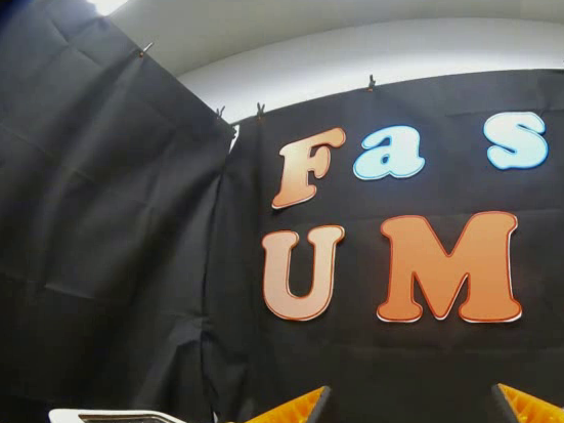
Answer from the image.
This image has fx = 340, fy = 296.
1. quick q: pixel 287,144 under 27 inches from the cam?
nope
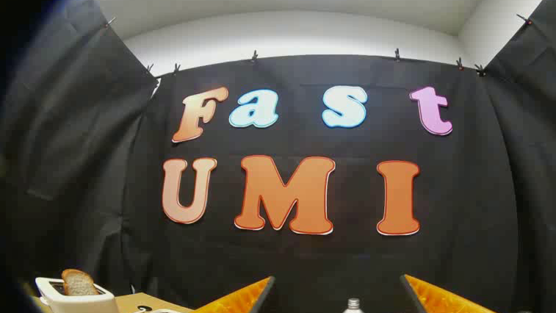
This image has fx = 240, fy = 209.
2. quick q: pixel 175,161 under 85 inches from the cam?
yep
